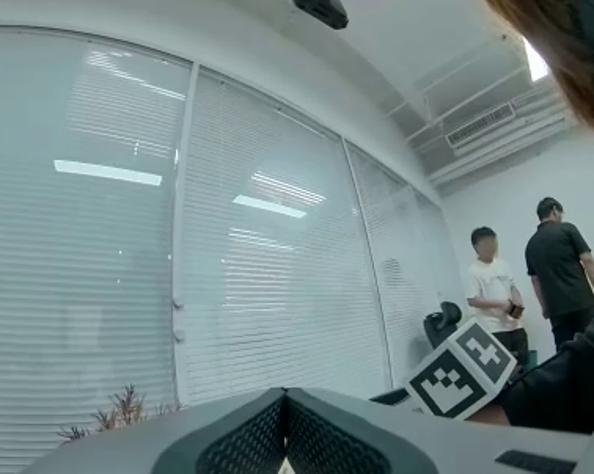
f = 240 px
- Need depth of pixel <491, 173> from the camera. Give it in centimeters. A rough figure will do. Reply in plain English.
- Pixel <491, 173> sits 290cm from the camera.
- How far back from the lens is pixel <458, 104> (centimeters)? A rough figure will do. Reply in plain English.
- From the viewpoint of this photo, pixel <458, 104> is 296cm away.
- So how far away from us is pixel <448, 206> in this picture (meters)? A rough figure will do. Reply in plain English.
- The distance from the camera to pixel <448, 206> is 3.20m.
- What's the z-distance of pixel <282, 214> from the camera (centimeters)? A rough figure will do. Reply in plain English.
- Along the camera's viewing axis, pixel <282, 214> is 107cm out.
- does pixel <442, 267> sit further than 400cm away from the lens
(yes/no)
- No.
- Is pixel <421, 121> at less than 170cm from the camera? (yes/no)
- No.
